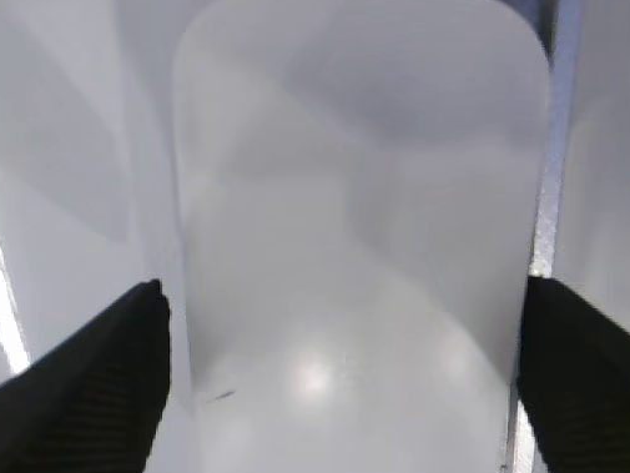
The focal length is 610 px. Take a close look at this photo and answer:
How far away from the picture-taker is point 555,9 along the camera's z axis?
0.129 meters

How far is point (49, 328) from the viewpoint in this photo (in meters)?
0.175

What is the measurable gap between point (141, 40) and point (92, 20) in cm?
1.1

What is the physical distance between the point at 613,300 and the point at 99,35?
14.6 cm

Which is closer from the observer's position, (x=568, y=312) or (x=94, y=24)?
(x=568, y=312)

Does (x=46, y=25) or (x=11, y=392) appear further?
(x=46, y=25)

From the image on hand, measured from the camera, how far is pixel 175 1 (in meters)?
0.131

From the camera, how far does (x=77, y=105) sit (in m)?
0.143

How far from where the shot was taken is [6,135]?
0.484 feet

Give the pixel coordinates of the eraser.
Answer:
(358, 225)

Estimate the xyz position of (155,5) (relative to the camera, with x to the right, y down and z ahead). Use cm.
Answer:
(-3.4, -5.0, 13.2)

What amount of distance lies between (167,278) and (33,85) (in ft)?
0.188

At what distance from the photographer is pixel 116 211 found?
0.513 feet

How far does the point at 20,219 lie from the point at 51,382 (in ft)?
0.278

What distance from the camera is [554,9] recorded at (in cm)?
12.9

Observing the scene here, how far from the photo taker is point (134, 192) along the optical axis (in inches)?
6.04

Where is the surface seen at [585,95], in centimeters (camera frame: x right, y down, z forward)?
(6.3, -3.3, 13.9)
